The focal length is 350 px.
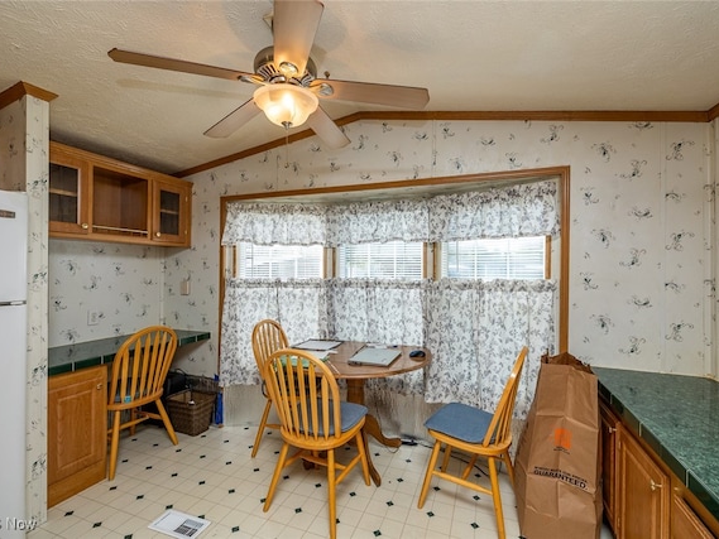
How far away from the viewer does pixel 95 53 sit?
1.69 m

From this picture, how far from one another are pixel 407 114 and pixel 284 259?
1.58 m

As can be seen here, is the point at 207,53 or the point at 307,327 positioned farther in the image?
the point at 307,327

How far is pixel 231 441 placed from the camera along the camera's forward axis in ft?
9.45

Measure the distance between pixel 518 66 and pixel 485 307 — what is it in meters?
1.47

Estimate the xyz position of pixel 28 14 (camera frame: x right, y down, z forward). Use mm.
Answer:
(-1310, -1013, 1429)

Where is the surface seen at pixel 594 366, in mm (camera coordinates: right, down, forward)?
(1436, 593, 2083)

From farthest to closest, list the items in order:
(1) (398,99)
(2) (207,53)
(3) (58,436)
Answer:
(3) (58,436)
(2) (207,53)
(1) (398,99)

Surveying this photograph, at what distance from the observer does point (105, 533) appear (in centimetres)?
187

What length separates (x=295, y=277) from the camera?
3131 mm

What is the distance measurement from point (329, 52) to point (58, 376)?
7.87 ft

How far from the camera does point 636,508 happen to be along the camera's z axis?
1.42m

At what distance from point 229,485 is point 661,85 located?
10.9 ft

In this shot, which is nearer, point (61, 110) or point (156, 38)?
point (156, 38)

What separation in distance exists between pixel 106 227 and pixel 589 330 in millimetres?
3417

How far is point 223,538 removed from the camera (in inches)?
71.5

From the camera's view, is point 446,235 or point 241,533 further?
point 446,235

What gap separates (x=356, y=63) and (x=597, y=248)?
1755 mm

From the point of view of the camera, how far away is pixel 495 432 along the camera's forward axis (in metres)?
1.94

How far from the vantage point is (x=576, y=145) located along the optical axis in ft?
7.02

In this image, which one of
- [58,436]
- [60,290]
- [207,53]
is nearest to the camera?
[207,53]

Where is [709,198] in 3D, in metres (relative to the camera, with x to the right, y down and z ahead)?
(1.95, -0.39, 1.88)

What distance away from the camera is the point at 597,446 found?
1.57 metres
